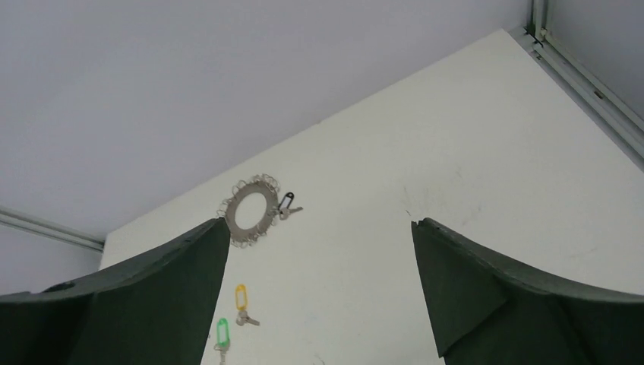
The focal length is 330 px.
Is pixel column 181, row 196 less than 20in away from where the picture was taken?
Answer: Nope.
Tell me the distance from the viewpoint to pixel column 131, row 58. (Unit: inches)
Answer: It's 21.2in away.
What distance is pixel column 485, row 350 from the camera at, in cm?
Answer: Maybe 8.4cm.
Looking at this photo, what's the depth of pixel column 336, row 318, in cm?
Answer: Looks like 51.0cm.
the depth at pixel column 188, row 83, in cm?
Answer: 59.5cm, roughly.
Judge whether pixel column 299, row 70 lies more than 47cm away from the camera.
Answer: Yep.
